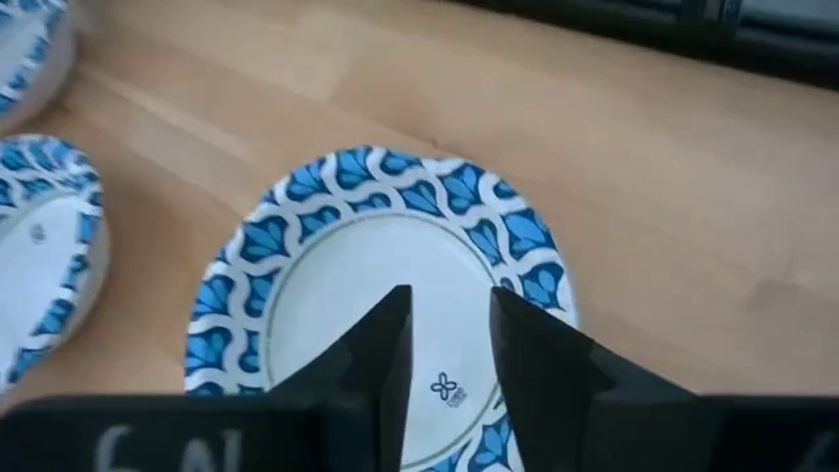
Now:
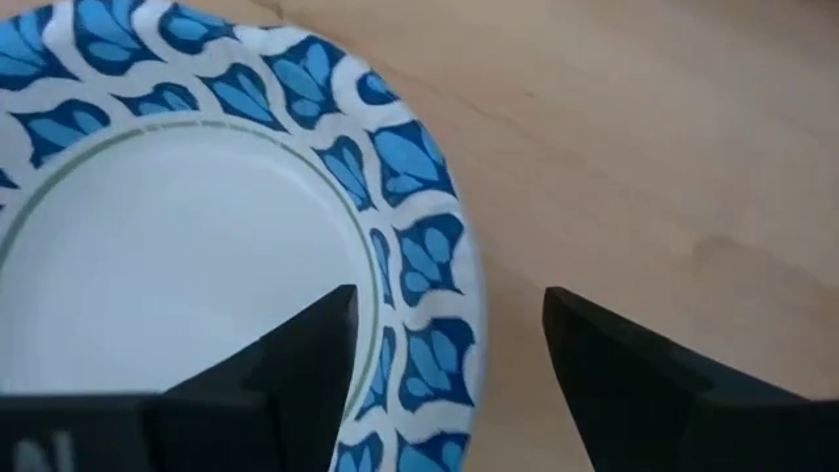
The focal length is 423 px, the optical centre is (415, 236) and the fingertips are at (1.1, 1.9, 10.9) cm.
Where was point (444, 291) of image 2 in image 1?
[553, 309]
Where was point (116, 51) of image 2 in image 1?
[354, 178]
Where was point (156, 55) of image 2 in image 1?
[375, 178]
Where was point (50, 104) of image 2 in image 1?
[315, 208]
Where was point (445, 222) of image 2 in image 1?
[551, 267]
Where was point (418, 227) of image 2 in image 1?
[534, 271]
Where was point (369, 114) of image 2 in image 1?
[500, 205]
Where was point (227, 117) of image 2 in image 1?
[407, 210]
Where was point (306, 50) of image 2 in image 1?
[463, 170]
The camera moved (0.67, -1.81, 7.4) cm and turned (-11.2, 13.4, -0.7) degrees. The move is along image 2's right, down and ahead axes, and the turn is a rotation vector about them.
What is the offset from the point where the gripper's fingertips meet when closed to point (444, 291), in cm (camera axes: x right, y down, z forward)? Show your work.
Same point in image 1: (553, 309)
Lens distortion: small
With the camera's turn undone = (553, 309) rotated by (11.2, -13.4, 0.7) degrees = (448, 225)
Disparity in y = 225 − 291 = -66 px
Pixels from centre = 225 − 236 = -11 px
Depth = (focal length × move down − pixels from centre × move ahead) / disparity = (423 × (-1.81) − (-11) × 7.4) / (-66) = (-765.63 − (-81.4)) / (-66) = -684.23 / (-66) = 10.4 cm
Right of the camera = (x − centre x) × depth / focal length = (444 − 415) × 10.4 / 423 = 0.7 cm
Down from the camera = (y − centre y) × depth / focal length = (291 − 236) × 10.4 / 423 = 1.4 cm
From the fingertips = (right, down, depth) − fingertips = (0.7, 1.4, 10.4) − (1.1, 1.9, 10.9) = (-0.4, -0.5, -0.5) cm
Between the fingers? yes
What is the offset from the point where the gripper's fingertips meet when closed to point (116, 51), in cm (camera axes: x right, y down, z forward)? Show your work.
Same point in image 1: (354, 178)
Lens distortion: small
With the camera's turn undone = (354, 178) rotated by (11.2, -13.4, 0.7) degrees = (243, 81)
Disparity in x = 243 − 116 = 127 px
Pixels from centre = 243 − 415 = -172 px
Depth = (focal length × move right − pixels from centre × move ahead) / disparity = (423 × 0.67 − (-172) × 7.4) / 127 = (283.41 − (-1272.8)) / 127 = 1556.21 / 127 = 12.3 cm
Right of the camera ≈ -8.9 cm
Down from the camera ≈ -5.4 cm
From the fingertips = (right, down, depth) − fingertips = (-8.9, -5.4, 12.3) − (1.1, 1.9, 10.9) = (-10.0, -7.3, 1.4) cm
Between the fingers? no
